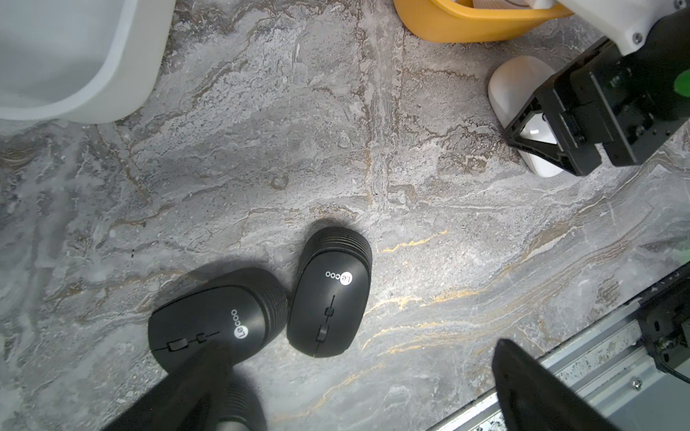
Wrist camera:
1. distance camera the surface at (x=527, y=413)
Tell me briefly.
The camera is 3.2 inches from the surface at (x=527, y=413).
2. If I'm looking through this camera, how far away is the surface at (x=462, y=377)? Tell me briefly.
About 10.6 inches.
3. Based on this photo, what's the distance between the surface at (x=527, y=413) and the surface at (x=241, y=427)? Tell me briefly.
Just about 8.0 inches.
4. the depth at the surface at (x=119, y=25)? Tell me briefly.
It's 6.0 inches away.
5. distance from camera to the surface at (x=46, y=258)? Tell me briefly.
The camera is 8.5 inches from the surface at (x=46, y=258).
